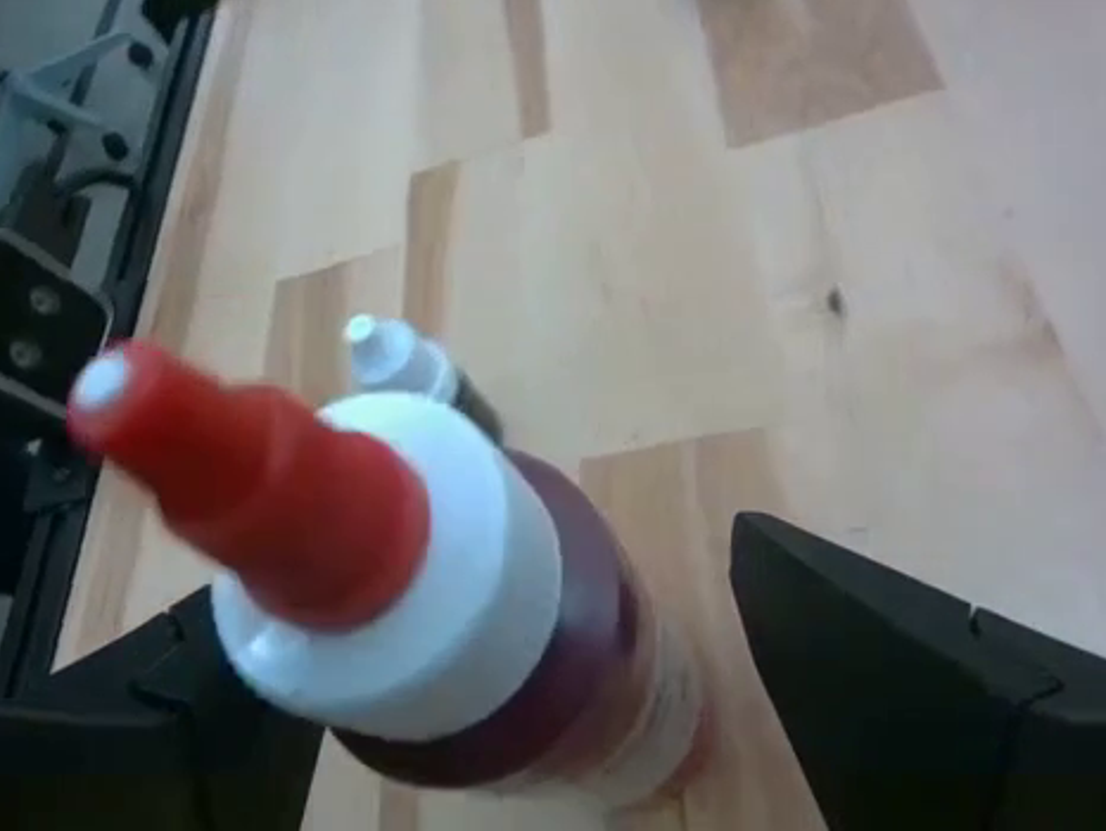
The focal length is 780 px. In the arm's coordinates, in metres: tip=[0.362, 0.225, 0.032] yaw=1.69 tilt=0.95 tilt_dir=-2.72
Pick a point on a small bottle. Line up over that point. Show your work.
Small bottle: pixel (442, 620)
Going straight down, the gripper lands at: (543, 544)
Error right in the image ≈ 0.004 m
Error up in the image ≈ -0.023 m
Image right, in the arm's axes = (cos(yaw), sin(yaw)) = (cos(1.69), sin(1.69)) = (-0.119, 0.993)
Image up, in the arm's axes = (-sin(yaw), cos(yaw)) = (-0.993, -0.119)
Move = error right · image right + error up · image up = 0.004 · (-0.119, 0.993) + (-0.023) · (-0.993, -0.119) = (0.022, 0.007) m
Target = tip + move = (0.362, 0.225) + (0.022, 0.007) = (0.384, 0.232) m
Distance to move = √(0.022² + 0.007²) = 0.023 m
Lined up to begin with (within 0.02 m)? 0.023 ≥ 0.02, so no
